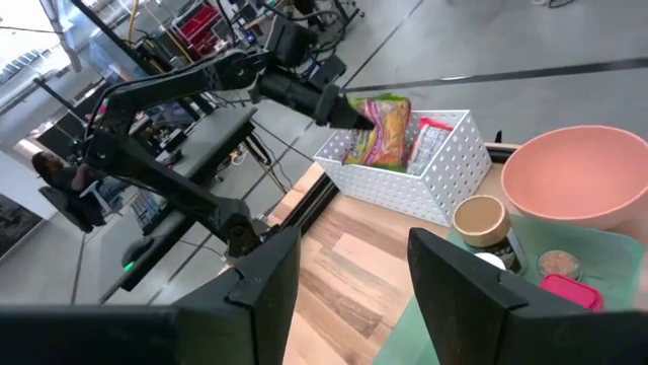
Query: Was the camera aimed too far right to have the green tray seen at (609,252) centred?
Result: No
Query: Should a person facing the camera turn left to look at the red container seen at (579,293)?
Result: Yes
